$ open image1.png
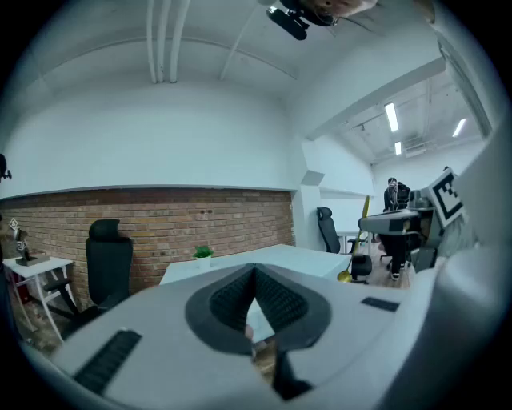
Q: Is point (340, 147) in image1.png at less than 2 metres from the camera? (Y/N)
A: N
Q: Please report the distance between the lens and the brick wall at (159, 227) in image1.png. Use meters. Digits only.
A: 0.87
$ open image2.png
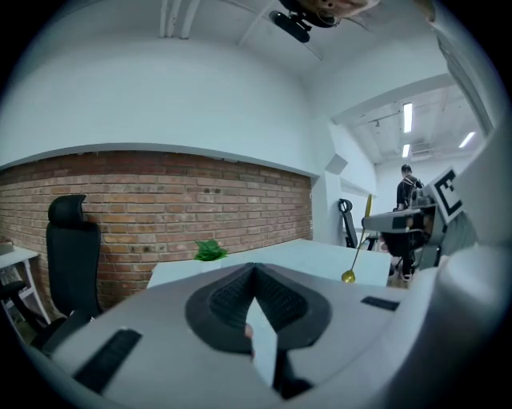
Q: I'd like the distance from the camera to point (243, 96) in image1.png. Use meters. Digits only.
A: 1.38
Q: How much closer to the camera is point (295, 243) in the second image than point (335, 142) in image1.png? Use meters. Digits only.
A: 1.60
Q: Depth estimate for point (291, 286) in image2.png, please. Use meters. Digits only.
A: 0.07
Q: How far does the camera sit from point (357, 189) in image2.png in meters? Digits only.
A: 2.19
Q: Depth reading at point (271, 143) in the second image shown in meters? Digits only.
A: 0.89
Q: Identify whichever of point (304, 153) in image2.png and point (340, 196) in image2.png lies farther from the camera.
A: point (340, 196) in image2.png
